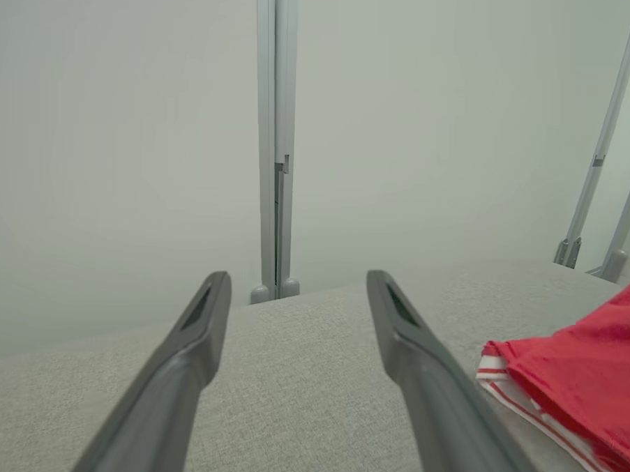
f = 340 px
the surface at (77,337) distance from the surface at (277,353): 47.6 centimeters.
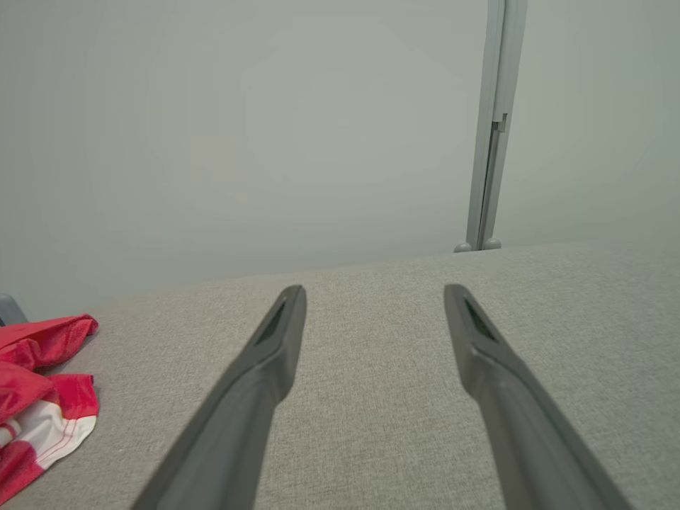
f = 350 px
the surface at (119,301) distance from the surface at (560,227): 84.3 centimeters.
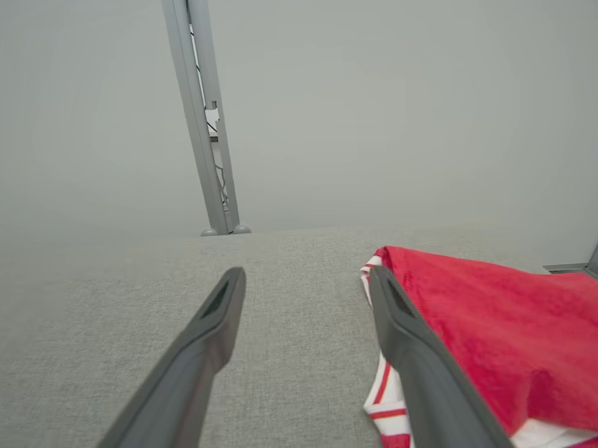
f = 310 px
the surface at (458,323) distance from the surface at (367,236): 20.4 centimeters.
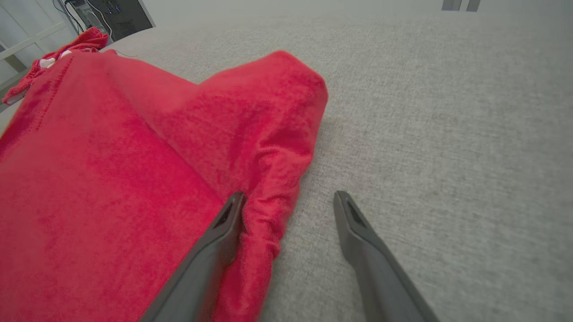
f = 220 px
the surface at (330,302) distance from the surface at (475,126): 11.5 centimeters.
